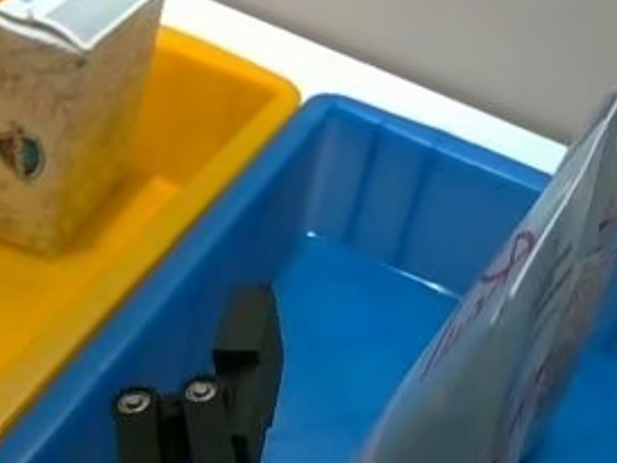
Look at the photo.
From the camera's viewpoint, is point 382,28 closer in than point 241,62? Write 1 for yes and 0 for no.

0

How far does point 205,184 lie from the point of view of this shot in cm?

approx. 30.6 cm

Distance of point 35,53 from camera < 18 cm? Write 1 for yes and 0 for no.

0

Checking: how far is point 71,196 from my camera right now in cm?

approx. 34.7 cm

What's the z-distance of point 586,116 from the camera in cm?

approx. 49.6 cm

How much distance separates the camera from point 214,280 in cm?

approx. 29.7 cm

